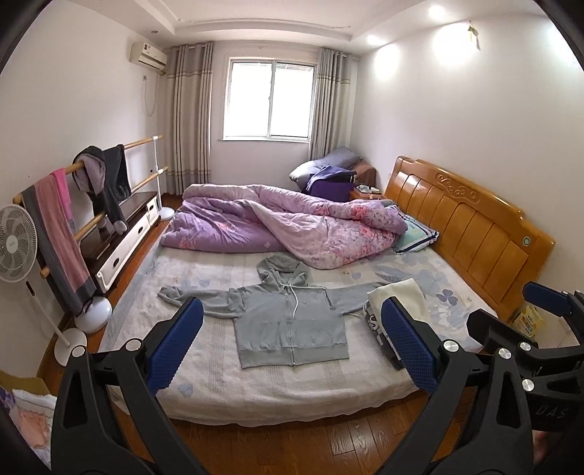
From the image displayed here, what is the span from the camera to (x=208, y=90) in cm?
256.6

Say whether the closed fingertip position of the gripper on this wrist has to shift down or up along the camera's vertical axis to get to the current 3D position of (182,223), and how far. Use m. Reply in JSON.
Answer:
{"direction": "up", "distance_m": 0.106}

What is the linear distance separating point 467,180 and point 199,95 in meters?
3.327

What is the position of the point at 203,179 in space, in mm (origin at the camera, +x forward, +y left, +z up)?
(3185, 1340, 851)

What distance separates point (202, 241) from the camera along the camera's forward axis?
1.222 meters

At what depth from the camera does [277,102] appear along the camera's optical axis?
299.3cm

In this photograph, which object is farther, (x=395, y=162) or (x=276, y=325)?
(x=395, y=162)

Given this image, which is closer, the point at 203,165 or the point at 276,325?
the point at 276,325

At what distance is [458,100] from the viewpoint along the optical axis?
3.719ft

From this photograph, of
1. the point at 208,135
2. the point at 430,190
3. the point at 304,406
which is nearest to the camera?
the point at 304,406

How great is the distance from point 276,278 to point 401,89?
7.696ft

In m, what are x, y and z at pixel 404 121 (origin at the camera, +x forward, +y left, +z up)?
(1.918, -1.205, 1.195)

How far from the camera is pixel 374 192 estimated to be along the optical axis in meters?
2.457

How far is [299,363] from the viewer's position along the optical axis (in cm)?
68.5

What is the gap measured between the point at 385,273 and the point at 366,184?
1.776 m

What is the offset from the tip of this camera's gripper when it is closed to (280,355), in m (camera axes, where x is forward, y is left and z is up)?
(0.579, 0.035, -0.390)

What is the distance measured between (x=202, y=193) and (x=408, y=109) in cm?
214.7

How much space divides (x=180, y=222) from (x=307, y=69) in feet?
9.902

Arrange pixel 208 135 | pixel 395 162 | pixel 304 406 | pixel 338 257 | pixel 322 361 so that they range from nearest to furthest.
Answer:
pixel 304 406, pixel 322 361, pixel 338 257, pixel 395 162, pixel 208 135

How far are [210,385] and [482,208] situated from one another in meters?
1.667

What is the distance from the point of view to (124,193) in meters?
1.553

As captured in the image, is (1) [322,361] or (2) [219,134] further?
(2) [219,134]

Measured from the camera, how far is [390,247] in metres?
1.451

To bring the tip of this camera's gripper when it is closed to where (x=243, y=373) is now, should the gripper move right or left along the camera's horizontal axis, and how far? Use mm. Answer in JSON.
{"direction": "left", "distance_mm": 157}

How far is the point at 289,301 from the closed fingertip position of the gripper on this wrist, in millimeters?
865

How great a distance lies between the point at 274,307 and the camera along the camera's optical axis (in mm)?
916

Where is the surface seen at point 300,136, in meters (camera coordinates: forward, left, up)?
(3.305, -0.153, 1.563)
